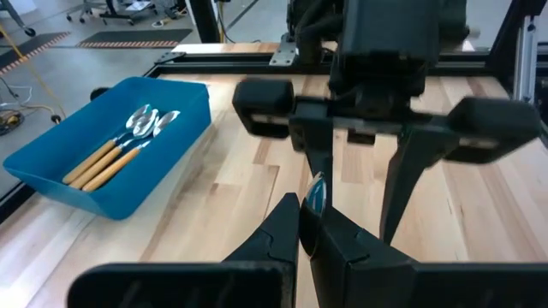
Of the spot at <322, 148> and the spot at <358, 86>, the spot at <358, 86> is higher.
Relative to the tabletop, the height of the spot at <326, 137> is 0.170 m.
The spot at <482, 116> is 0.185 m above the tabletop.
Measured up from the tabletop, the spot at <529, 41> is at 0.072 m.
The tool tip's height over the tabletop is 0.199 m.
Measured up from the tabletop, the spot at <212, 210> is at 0.000 m.
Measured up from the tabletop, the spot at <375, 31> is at 0.233 m.
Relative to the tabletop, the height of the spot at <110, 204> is 0.037 m.
